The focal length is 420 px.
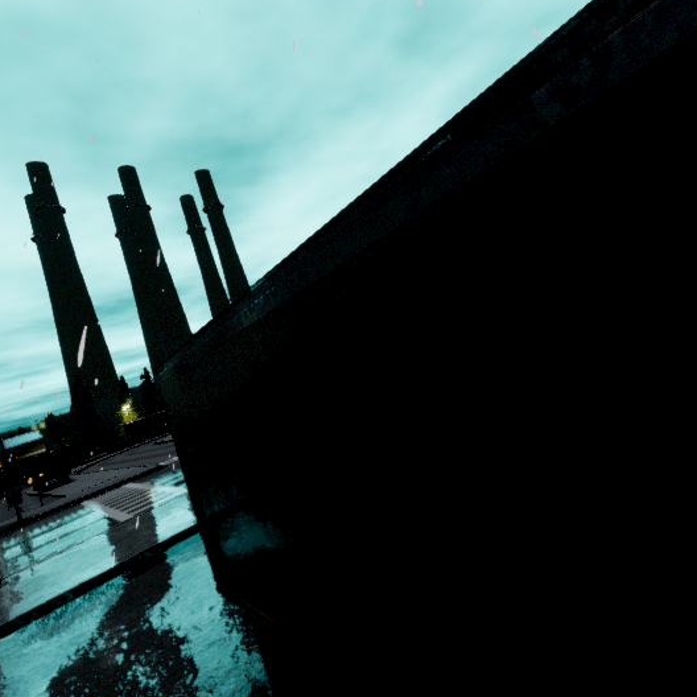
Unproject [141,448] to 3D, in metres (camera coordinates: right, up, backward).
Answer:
(-34.64, -16.35, -73.09)

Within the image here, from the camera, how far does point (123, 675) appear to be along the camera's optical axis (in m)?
6.66

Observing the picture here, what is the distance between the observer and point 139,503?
19.7 metres

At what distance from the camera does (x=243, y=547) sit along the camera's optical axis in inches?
170

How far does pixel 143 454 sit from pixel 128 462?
544 centimetres

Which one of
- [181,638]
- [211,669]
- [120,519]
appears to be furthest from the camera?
[120,519]

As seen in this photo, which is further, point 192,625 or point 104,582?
point 104,582

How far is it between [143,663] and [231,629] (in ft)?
4.50

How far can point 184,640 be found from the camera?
7007mm

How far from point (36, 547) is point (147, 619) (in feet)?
44.1

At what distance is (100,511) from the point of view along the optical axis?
69.6 feet

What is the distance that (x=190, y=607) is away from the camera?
8.06 m

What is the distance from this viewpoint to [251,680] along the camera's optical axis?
5510 mm

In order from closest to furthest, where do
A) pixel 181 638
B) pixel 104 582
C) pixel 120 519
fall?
pixel 181 638
pixel 104 582
pixel 120 519

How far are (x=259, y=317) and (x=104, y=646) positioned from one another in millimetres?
7852

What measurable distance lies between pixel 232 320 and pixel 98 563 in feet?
37.0

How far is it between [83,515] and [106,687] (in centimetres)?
1839

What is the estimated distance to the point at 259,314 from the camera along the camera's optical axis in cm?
289

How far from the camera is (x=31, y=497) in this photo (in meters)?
50.0

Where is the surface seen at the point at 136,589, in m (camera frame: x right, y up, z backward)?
(-4.71, -5.30, -9.92)

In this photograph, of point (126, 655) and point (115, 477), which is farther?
point (115, 477)

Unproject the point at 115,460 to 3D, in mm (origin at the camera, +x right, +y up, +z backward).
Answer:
(-34143, -16019, -64057)
